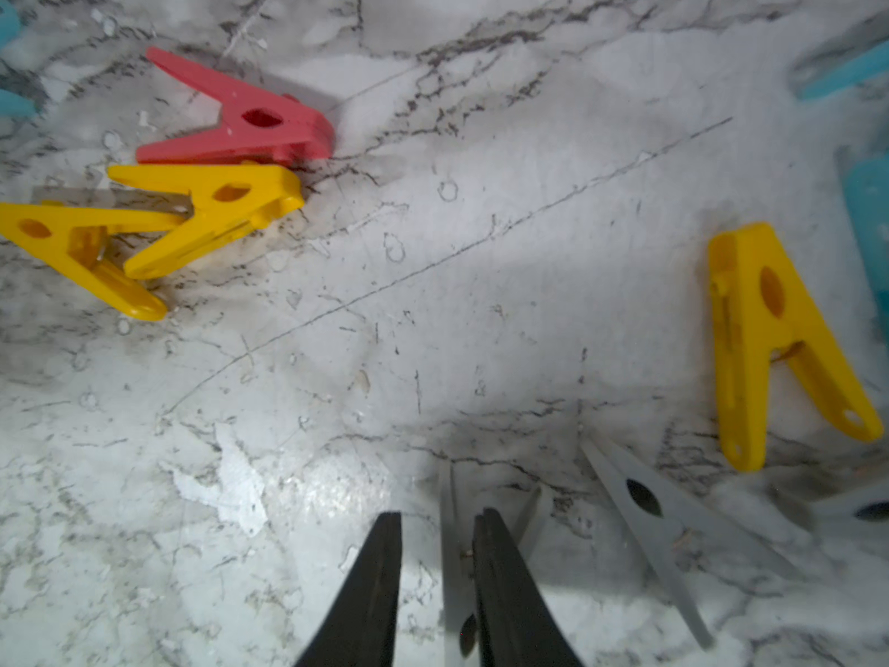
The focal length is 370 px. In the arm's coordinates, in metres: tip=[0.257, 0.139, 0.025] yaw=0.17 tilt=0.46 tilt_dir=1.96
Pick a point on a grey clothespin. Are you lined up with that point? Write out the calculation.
Grey clothespin: pixel (453, 514)
Where the gripper would land: (445, 507)
Gap right in the image ≈ 0.002 m
Gap up in the image ≈ -0.001 m
Image right, in the arm's axes = (cos(yaw), sin(yaw)) = (cos(0.17), sin(0.17)) = (0.986, 0.169)
Image up, in the arm's axes = (-sin(yaw), cos(yaw)) = (-0.169, 0.986)
Move = gap right × image right + gap up × image up = 0.002 × (0.986, 0.169) + (-0.001) × (-0.169, 0.986) = (0.002, -0.001) m
Goal = tip + move = (0.257, 0.139) + (0.002, -0.001) = (0.259, 0.138) m
Distance to move = √(0.002² + (-0.001)²) = 0.002 m
Lined up (within 0.02 m)? 0.002 < 0.02, so yes
